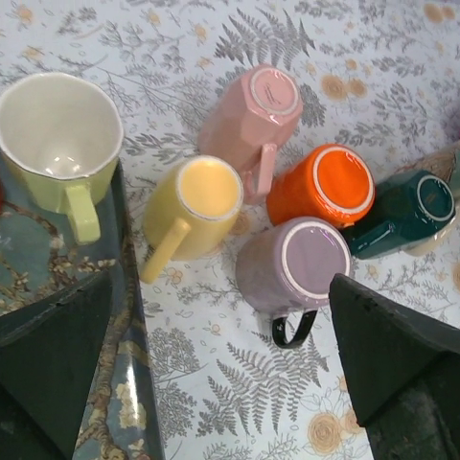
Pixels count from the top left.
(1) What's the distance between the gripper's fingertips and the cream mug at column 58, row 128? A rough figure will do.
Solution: 23 cm.
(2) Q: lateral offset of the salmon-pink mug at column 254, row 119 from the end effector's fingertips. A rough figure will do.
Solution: That's 3 cm right.
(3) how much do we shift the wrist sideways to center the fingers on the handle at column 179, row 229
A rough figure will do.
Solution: Estimate: 3 cm left.
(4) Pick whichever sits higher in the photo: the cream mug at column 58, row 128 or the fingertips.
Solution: The cream mug at column 58, row 128 is higher in the photo.
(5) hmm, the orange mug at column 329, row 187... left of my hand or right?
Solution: Should be right.
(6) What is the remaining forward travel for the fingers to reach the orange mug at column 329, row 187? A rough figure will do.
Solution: Around 19 cm forward.
